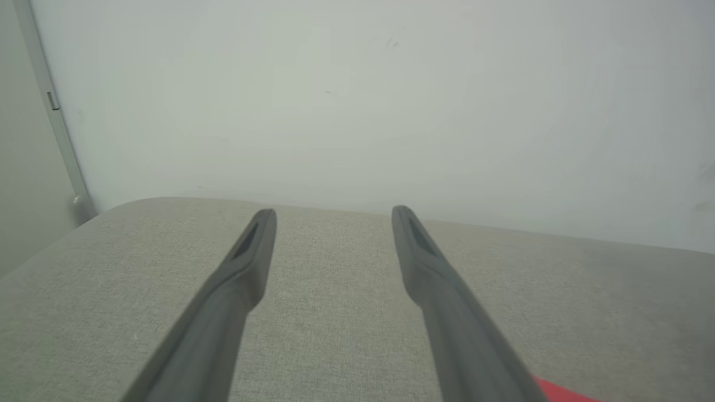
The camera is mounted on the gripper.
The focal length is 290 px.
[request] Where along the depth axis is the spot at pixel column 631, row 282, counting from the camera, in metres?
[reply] about 0.368 meters
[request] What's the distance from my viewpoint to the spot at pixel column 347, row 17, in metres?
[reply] about 0.493 meters
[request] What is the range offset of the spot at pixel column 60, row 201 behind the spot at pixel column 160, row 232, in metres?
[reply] about 0.226 meters
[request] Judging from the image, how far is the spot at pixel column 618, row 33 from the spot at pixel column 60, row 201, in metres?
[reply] about 1.145 meters
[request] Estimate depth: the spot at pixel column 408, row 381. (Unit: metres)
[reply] about 0.227 meters
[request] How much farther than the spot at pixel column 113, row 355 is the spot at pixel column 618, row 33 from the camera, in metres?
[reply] about 0.277 meters
